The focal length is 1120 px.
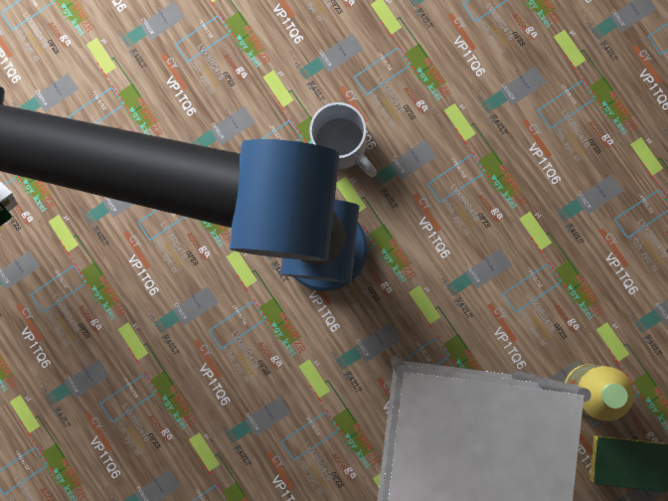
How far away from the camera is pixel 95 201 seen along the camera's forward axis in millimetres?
1608

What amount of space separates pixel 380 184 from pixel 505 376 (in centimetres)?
31.9

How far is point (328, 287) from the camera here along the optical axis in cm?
155.3

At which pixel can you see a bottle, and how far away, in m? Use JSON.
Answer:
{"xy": [603, 391], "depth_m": 1.396}

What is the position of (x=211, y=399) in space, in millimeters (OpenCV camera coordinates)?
(-173, 210, 1581)

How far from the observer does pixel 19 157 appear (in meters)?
1.137

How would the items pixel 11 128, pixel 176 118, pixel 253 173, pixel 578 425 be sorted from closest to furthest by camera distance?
pixel 253 173, pixel 578 425, pixel 11 128, pixel 176 118

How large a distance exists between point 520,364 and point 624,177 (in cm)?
29.9

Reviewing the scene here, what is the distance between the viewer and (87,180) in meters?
1.100

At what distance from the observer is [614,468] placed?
1523mm

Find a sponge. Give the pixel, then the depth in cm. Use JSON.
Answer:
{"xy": [630, 463], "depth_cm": 152.2}

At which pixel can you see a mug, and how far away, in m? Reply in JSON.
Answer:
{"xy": [342, 134], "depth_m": 1.598}

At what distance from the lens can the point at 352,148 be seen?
5.238ft

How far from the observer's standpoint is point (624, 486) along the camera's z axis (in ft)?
4.988

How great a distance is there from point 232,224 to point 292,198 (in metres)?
0.075

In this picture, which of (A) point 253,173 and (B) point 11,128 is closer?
(A) point 253,173

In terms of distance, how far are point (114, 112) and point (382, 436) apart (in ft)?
1.968

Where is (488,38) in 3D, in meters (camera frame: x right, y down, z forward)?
(0.219, -0.301, 1.605)

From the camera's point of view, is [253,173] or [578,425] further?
[578,425]

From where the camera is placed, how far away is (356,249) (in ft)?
5.101
